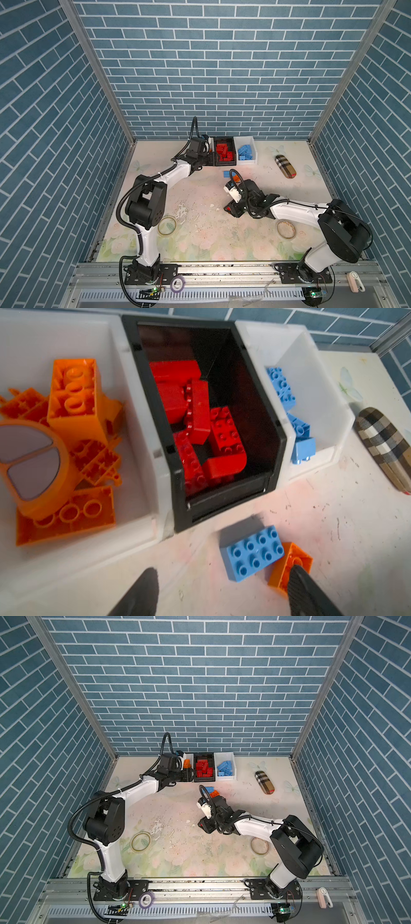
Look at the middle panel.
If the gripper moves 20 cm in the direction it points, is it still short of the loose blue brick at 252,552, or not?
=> No.
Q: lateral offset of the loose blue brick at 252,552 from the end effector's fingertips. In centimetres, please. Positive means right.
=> 3.0
